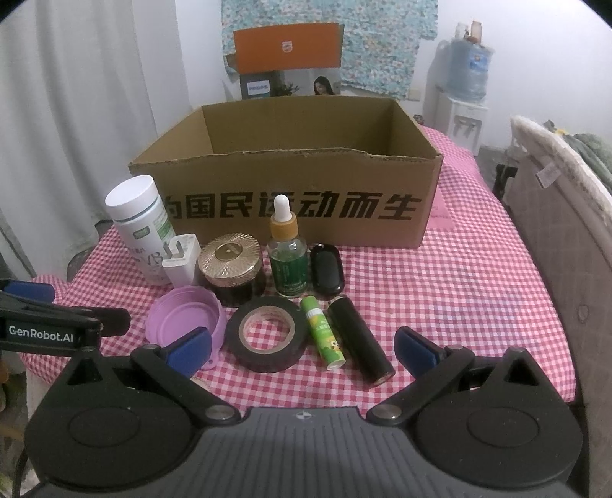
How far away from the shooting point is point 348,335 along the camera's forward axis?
21.7cm

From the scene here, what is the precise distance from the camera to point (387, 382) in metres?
0.20

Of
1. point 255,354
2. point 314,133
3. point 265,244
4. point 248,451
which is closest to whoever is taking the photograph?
point 248,451

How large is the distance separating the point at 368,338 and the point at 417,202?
142mm

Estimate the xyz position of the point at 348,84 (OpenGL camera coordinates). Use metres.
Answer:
(0.272, 1.130, -1.554)

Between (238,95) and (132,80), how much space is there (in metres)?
0.80

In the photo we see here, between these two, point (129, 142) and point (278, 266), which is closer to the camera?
point (278, 266)

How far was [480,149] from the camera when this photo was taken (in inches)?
62.42

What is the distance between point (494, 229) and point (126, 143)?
1469mm

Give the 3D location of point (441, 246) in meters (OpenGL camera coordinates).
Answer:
(0.157, 0.017, -0.302)

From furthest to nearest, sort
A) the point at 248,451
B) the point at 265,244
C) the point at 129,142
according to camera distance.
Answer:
the point at 129,142 → the point at 265,244 → the point at 248,451

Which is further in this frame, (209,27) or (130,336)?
(209,27)

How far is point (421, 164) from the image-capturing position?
0.758ft

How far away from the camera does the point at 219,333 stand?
217 mm

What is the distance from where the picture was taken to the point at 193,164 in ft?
0.81

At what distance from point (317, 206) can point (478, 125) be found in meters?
1.72

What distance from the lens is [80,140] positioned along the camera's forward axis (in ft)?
2.78

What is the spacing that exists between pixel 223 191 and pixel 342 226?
0.13 metres

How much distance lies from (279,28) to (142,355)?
4.062 feet

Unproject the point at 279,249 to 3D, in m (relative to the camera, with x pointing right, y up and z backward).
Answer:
(-0.021, 0.009, -0.227)

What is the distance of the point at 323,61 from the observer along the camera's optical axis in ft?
3.20

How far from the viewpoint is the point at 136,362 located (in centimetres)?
7.3

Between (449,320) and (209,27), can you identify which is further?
(209,27)
